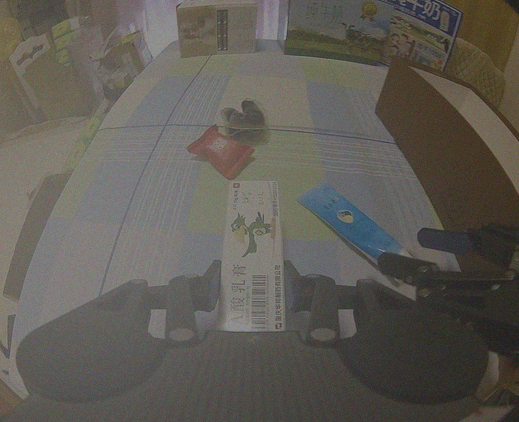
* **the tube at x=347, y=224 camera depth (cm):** 22.3
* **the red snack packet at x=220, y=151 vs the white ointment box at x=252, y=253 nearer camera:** white ointment box
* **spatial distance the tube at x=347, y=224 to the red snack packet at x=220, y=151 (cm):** 15.7
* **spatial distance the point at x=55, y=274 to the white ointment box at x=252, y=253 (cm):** 21.6
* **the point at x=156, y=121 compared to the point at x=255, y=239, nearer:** point at x=255, y=239
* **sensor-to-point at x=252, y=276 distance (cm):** 13.7
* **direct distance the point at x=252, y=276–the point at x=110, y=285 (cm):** 14.4
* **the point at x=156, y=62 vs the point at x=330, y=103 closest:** point at x=330, y=103
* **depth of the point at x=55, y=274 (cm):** 18.5
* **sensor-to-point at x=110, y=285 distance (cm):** 18.7
